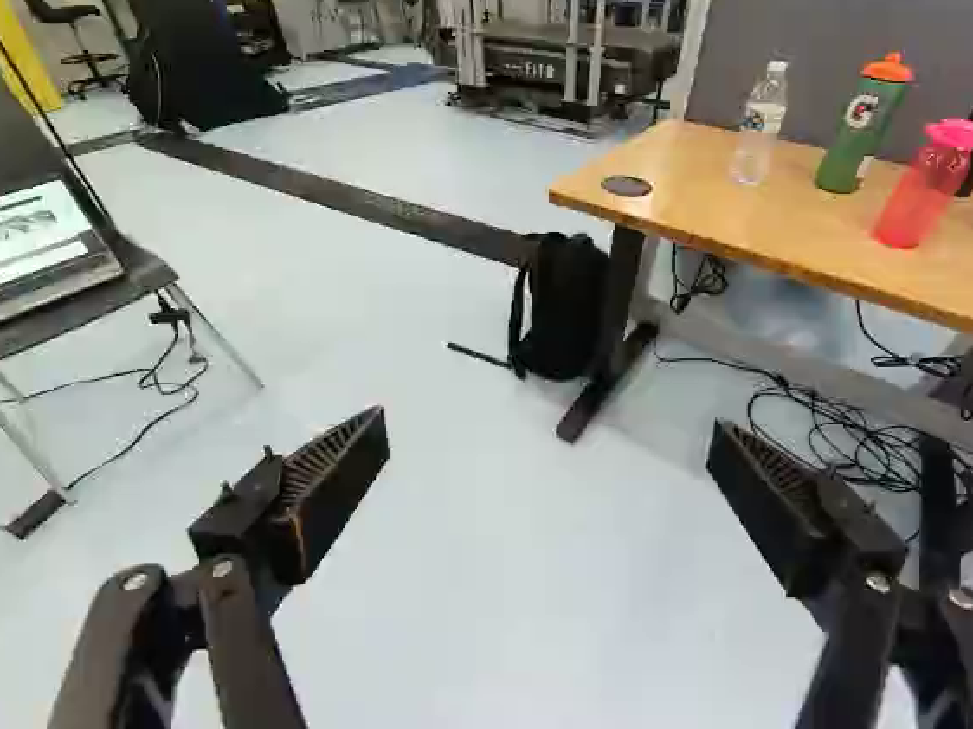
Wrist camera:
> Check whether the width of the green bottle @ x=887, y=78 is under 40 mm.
No
